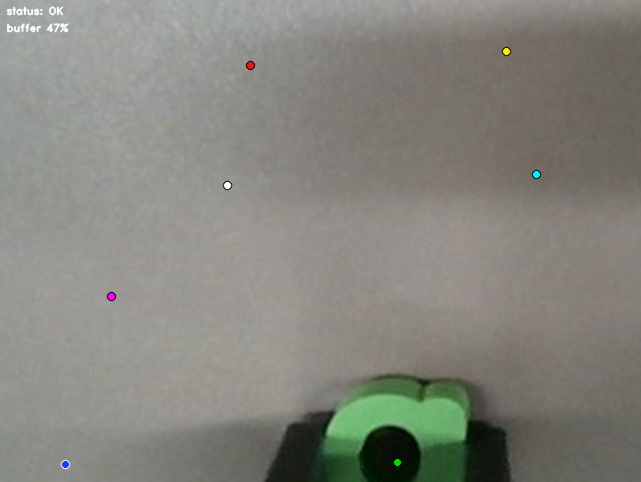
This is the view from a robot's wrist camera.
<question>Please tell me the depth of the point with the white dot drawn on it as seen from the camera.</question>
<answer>The camera is 15.8 cm from the point with the white dot drawn on it.</answer>
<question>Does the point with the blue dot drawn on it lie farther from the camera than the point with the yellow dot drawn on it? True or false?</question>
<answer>true</answer>
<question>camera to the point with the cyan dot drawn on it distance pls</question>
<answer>Looks like 14.7 cm.</answer>
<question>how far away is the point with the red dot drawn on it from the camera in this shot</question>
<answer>It's about 15.2 cm away.</answer>
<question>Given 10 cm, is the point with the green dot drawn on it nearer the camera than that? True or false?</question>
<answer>false</answer>
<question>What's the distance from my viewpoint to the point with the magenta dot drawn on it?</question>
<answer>I'd say 16.7 cm.</answer>
